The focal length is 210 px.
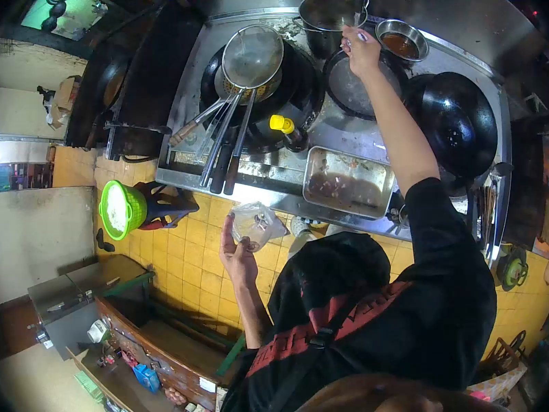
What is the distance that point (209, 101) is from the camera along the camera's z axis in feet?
2.128

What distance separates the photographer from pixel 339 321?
24.1cm

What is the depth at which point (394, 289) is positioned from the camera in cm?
23.1

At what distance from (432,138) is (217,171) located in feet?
2.220

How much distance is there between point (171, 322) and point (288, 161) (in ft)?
6.222

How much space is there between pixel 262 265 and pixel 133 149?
1142 millimetres

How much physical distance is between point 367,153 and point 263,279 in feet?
3.893

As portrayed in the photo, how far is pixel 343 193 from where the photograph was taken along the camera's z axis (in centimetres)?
67.4

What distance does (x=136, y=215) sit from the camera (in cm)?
103.6

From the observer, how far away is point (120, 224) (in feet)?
3.585

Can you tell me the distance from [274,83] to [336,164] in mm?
356

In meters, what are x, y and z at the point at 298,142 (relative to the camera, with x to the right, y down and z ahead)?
(0.062, -0.161, 0.521)

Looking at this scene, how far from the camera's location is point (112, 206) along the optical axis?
106.4cm

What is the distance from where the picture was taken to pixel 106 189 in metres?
1.012

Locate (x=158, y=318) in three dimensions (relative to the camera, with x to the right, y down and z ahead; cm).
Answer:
(-113.7, 110.0, 164.2)

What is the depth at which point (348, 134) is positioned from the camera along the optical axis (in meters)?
0.652

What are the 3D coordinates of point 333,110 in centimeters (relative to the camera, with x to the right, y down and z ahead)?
(20.3, -32.9, 65.9)

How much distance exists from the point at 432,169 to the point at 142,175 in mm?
2049
